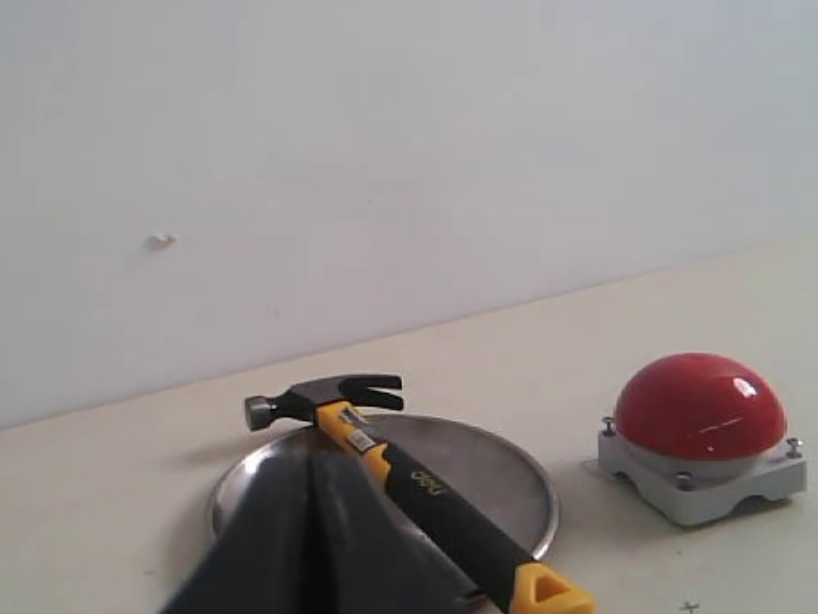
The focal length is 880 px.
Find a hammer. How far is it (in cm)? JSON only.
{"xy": [545, 605], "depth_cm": 31.7}
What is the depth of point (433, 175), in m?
0.752
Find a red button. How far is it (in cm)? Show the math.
Location: (692, 404)
Edge pixels: (700, 353), (700, 460)
Apparent size = 460 − 353 = 107 px
Real size ≈ 6.3 cm
Depth = focal length × real size / apparent size = 880 × 6.3 / 107 = 51.8 cm
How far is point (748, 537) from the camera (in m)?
0.469
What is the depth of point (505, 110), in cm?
75.6
